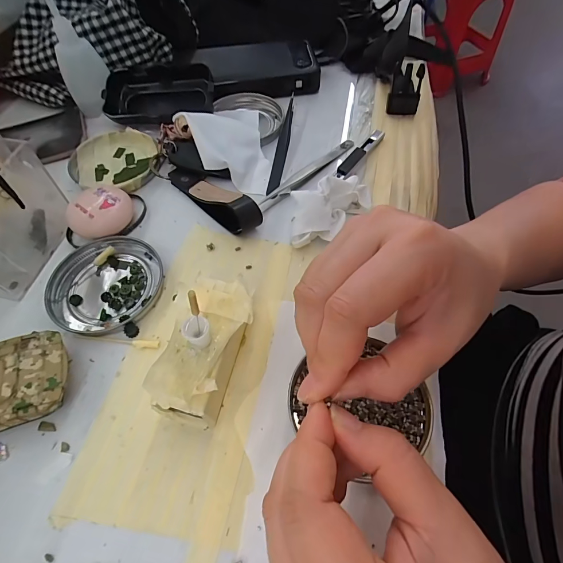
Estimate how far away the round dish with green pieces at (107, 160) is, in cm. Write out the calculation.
Endpoints: (69, 160), (157, 160)
True size ≈ 8.1 cm
Size in the image = 157 - 69 = 88 px
Focal length ≈ 340 px
Distance from the camera = focal length × true size / size in the image = 340 × 8.1 / 88 = 31.3 cm
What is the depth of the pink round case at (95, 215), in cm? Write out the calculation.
Endpoints: (66, 212), (133, 212)
True size ≈ 5.4 cm
Size in the image = 133 - 66 = 67 px
Distance from the camera = focal length × true size / size in the image = 340 × 5.4 / 67 = 27.4 cm
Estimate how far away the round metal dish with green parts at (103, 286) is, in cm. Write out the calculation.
Endpoints: (45, 287), (163, 286)
True size ≈ 8.6 cm
Size in the image = √((163 - 45)² + (287 - 286)²) = 118 px
Distance from the camera = focal length × true size / size in the image = 340 × 8.6 / 118 = 24.8 cm
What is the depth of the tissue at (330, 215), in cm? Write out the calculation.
Endpoints: (291, 226), (368, 190)
True size ≈ 6.7 cm
Size in the image = √((368 - 291)² + (226 - 190)²) = 85 px
Distance from the camera = focal length × true size / size in the image = 340 × 6.7 / 85 = 26.8 cm
